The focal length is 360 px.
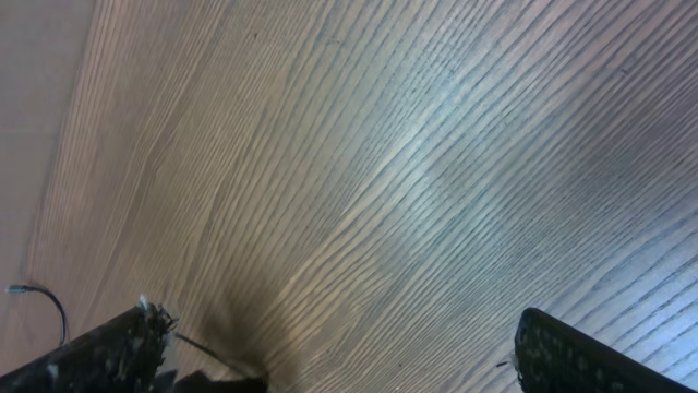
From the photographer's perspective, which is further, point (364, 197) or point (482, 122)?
point (364, 197)

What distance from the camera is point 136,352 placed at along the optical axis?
0.078m

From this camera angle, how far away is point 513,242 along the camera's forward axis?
261 millimetres

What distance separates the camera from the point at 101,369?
6.7cm

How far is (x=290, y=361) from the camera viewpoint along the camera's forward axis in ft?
1.223

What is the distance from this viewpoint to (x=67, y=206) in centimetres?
49.7

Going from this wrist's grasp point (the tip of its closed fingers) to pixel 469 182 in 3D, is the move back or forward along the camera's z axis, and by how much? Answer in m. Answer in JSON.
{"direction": "forward", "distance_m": 0.171}

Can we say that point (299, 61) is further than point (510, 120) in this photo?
Yes

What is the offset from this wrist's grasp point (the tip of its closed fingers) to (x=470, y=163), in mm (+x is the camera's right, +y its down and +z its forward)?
(93, -59, 168)

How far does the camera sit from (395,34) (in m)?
0.269

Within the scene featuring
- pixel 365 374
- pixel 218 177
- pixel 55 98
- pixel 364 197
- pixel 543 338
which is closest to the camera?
pixel 543 338

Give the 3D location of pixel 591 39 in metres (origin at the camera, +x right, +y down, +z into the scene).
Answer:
(0.154, -0.097, 0.220)

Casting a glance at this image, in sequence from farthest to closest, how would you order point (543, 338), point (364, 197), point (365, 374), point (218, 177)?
point (218, 177) → point (365, 374) → point (364, 197) → point (543, 338)

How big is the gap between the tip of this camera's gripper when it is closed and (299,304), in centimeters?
27.3

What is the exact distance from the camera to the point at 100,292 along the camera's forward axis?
1.641 feet

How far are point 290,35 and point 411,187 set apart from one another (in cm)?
16.7

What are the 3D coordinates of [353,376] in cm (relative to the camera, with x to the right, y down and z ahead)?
(0.8, 17.6, 34.2)

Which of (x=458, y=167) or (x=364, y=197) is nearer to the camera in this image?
(x=458, y=167)

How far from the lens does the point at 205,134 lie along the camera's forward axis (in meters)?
0.366

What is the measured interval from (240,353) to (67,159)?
1.158 ft

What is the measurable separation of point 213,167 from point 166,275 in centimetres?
16.4

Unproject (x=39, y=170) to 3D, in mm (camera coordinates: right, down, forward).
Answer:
(-431, -34, 493)

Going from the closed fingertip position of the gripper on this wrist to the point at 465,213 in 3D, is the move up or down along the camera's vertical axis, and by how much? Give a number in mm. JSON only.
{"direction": "up", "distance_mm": 21}

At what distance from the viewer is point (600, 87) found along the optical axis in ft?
0.729

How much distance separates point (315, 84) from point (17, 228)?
1.789 feet

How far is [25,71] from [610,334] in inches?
24.25

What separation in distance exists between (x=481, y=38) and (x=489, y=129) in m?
0.063
